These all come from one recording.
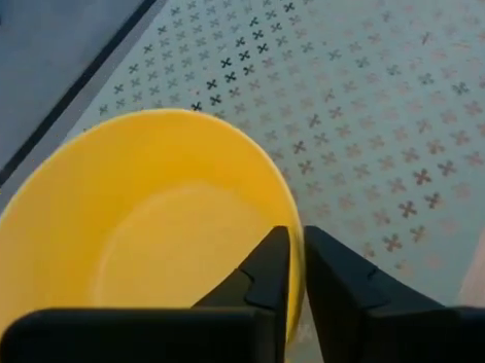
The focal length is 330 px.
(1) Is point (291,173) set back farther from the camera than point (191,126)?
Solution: yes
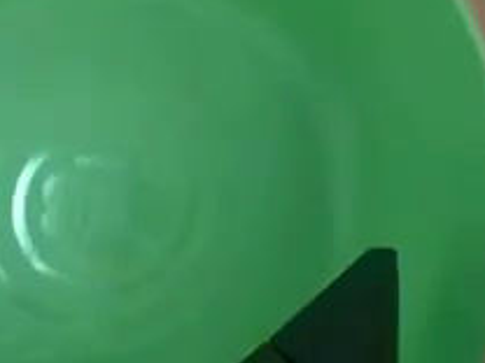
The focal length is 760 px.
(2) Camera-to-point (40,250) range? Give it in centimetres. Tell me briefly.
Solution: Roughly 15 centimetres from the viewpoint.
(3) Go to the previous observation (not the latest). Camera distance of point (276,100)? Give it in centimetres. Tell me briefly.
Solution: Depth: 18 centimetres.
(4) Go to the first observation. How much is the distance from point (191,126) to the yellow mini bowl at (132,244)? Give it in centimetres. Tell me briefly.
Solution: Close to 6 centimetres.
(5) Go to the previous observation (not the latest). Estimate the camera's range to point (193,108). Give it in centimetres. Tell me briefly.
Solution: Looks like 19 centimetres.
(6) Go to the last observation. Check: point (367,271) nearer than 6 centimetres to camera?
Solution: no
